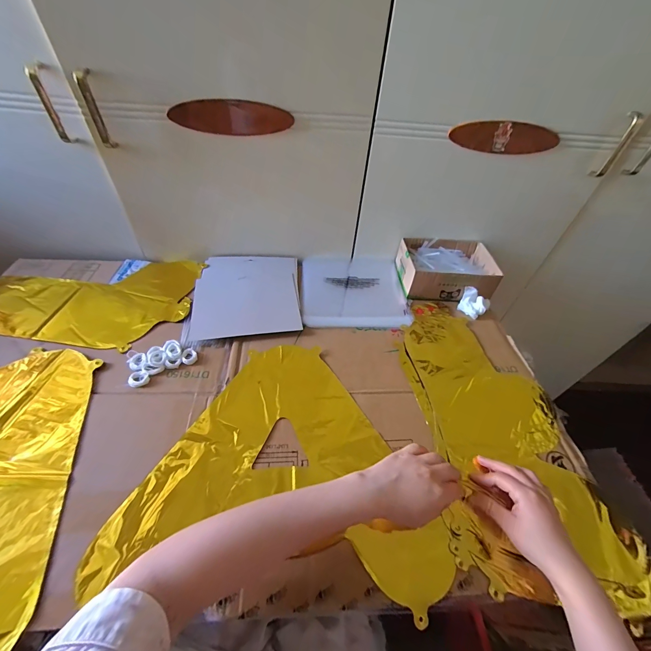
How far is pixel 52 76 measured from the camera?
0.469m

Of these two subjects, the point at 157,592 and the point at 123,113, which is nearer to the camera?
the point at 157,592

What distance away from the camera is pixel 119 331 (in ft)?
1.748

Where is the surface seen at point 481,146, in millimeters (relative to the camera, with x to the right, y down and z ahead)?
(282, -324, 560)

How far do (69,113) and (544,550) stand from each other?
898 millimetres

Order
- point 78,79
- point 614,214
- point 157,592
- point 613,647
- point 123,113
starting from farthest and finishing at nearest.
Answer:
point 614,214 > point 123,113 > point 78,79 > point 613,647 > point 157,592

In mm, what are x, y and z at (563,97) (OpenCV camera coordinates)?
(428, -409, 555)

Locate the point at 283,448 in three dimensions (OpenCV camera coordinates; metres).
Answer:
(-0.057, 0.169, 0.425)

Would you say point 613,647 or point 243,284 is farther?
point 243,284

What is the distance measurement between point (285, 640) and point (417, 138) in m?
0.832

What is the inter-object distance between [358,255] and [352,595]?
0.596 metres

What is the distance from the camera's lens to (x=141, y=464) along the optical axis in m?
0.397

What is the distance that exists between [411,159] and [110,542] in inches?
29.16

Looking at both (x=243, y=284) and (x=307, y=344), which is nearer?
(x=307, y=344)

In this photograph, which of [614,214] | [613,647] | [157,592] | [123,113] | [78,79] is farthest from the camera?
[614,214]

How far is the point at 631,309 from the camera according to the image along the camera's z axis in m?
1.032

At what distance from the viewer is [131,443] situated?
415mm

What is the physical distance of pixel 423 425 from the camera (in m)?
0.459

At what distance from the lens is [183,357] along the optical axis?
50.1 cm

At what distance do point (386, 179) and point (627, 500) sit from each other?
0.844m

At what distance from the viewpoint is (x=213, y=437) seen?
0.426m

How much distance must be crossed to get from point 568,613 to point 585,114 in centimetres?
72.8

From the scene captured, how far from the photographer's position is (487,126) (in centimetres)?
53.2
